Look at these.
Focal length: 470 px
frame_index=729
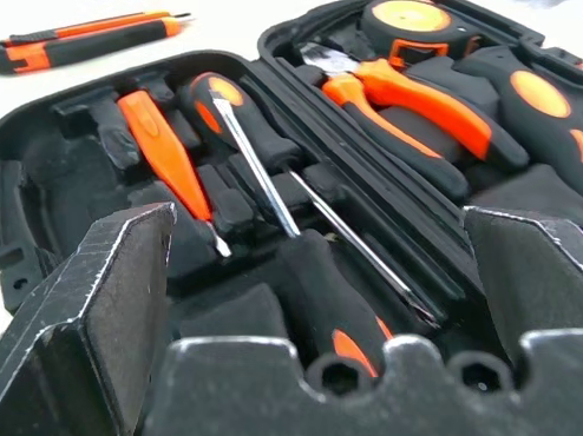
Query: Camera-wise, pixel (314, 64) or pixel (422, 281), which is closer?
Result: Looks like pixel (422, 281).
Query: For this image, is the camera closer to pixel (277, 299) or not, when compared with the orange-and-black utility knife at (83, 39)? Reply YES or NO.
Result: YES
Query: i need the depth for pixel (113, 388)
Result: Looks like 2.5 inches.
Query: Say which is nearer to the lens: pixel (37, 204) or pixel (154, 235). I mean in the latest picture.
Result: It's pixel (154, 235).
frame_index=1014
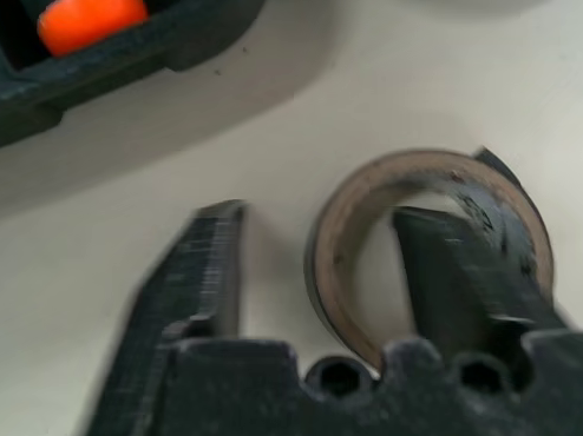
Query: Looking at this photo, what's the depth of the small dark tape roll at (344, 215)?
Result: Around 3.8 inches.
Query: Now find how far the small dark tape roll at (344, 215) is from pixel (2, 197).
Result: Somewhere around 3.0 inches.
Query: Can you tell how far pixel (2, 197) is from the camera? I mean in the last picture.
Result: Roughly 4.0 inches from the viewpoint.
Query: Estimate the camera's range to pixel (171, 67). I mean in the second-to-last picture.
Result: The camera is 10.3 inches from pixel (171, 67).
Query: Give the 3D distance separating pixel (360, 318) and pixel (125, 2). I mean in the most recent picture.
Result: Looks like 3.2 inches.
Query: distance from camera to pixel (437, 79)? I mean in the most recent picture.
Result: The depth is 4.5 inches.
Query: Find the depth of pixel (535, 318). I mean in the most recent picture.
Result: Close to 2.7 inches.
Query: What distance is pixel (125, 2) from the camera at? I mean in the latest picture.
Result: Roughly 3.6 inches from the viewpoint.
